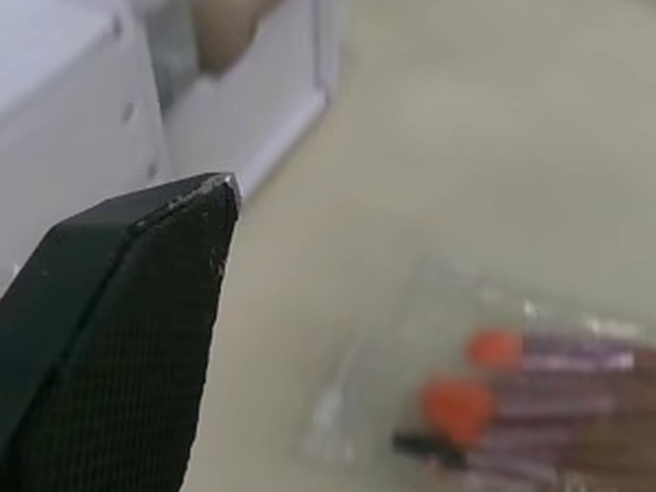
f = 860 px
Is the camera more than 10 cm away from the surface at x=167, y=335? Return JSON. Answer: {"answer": false}
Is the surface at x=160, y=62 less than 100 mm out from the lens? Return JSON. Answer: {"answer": false}
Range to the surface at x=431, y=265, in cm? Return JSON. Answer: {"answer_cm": 34.2}
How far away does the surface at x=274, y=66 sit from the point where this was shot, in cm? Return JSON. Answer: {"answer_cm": 34.3}
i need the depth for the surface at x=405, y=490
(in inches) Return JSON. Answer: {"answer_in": 11.1}
